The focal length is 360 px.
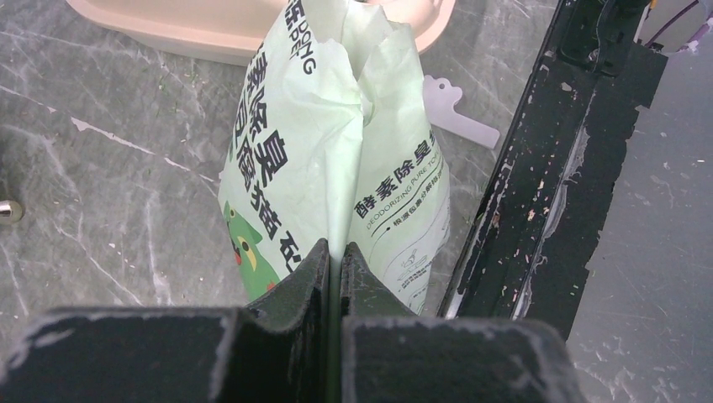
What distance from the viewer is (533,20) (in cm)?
40.3

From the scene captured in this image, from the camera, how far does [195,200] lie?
369 mm

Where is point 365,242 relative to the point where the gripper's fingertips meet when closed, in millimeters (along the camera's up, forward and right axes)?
(-3, 43, 11)

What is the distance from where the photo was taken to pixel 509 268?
35.8 centimetres

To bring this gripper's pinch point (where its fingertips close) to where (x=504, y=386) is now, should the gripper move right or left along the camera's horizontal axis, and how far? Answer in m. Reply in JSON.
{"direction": "right", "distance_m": 0.019}

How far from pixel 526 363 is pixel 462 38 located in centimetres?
43.0

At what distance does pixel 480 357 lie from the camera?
32mm

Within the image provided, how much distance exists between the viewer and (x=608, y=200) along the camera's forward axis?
1.202 ft

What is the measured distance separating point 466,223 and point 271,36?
258mm

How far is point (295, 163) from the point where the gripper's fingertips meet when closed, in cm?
4.9

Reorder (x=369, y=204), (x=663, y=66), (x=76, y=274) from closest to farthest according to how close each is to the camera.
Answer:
(x=369, y=204) → (x=76, y=274) → (x=663, y=66)

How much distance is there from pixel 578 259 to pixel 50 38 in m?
0.610

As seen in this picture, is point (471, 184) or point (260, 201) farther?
point (471, 184)

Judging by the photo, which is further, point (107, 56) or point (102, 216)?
point (107, 56)

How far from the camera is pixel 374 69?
166 millimetres

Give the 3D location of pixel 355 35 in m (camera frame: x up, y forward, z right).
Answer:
(0.080, 0.172, 0.000)

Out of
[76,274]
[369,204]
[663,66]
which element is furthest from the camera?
[663,66]

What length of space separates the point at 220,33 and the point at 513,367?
1.131 ft

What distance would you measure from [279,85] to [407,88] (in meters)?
0.062

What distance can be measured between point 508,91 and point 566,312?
0.234 m

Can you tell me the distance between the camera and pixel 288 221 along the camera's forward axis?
7.26 inches

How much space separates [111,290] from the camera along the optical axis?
0.355 metres

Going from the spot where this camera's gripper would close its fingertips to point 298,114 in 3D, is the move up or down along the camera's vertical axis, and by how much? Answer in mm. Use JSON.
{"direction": "up", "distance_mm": 59}

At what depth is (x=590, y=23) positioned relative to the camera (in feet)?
1.287

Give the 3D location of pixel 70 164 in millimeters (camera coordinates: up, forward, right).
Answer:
(41, 375, -298)

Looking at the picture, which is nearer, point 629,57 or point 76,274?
point 76,274

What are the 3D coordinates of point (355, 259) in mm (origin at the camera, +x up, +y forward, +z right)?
(-18, 115, 0)
